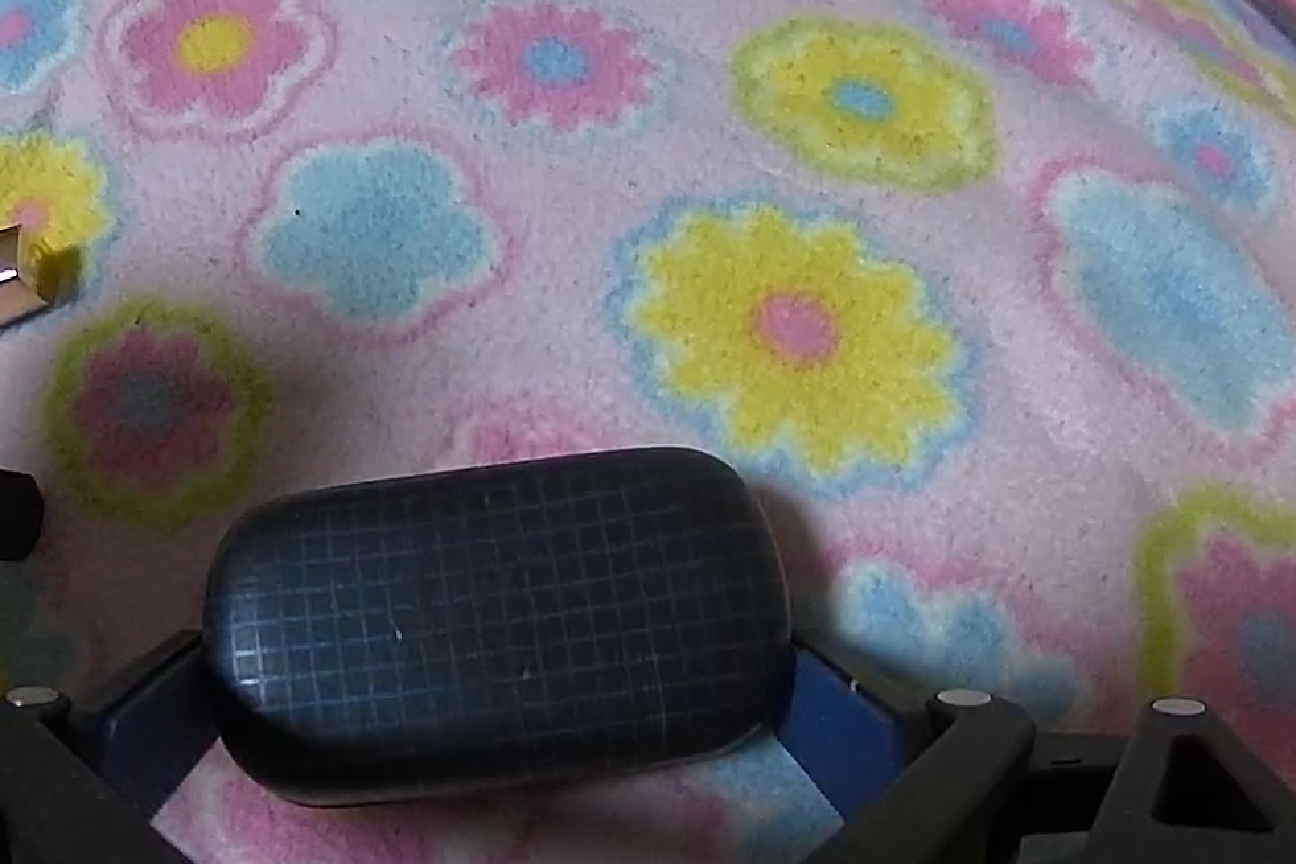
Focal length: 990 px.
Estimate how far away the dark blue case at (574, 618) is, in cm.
12.7
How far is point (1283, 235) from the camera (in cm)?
18.1
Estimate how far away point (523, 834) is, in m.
0.148
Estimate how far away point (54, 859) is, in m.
0.062
